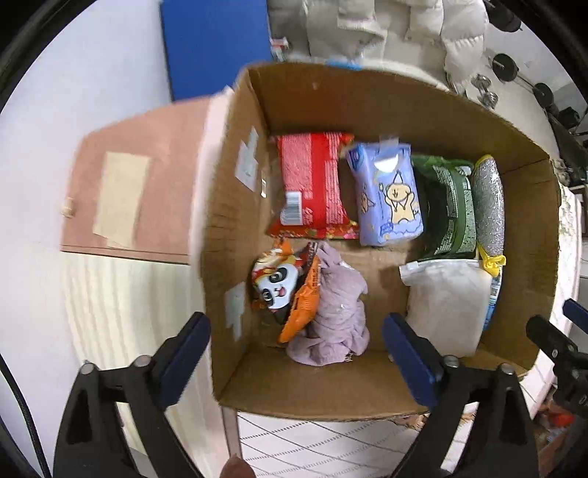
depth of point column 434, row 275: 18 centimetres
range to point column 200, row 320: 9 centimetres
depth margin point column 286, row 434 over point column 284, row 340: 8 centimetres
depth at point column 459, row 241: 18 centimetres
